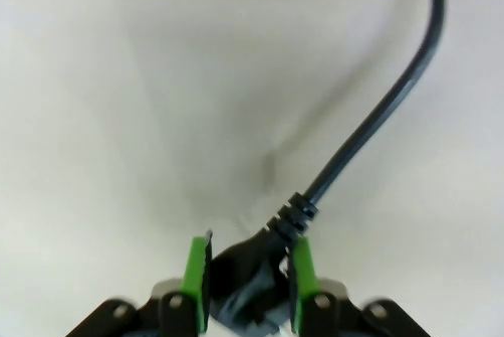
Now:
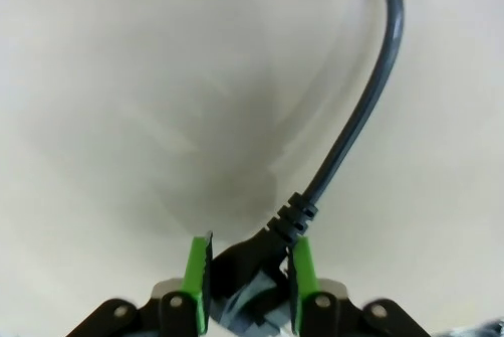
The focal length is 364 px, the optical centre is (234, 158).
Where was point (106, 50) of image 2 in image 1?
[437, 230]
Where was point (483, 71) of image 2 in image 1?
out of view
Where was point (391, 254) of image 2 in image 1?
out of view
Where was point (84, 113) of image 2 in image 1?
[393, 263]
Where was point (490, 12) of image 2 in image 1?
out of view
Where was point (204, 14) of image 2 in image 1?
[500, 226]
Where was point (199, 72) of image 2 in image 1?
[477, 257]
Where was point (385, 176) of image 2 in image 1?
out of view
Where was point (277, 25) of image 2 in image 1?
out of view
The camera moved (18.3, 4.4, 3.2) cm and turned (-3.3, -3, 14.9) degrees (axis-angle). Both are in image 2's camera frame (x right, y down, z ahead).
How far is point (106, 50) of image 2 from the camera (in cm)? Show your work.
Match in image 1: (437, 230)
Lens distortion: too large to triangulate
Estimated depth ~ 14.3 cm
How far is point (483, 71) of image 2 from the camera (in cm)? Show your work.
Match in image 1: out of view, so can't triangulate
Estimated depth ~ 13.3 cm
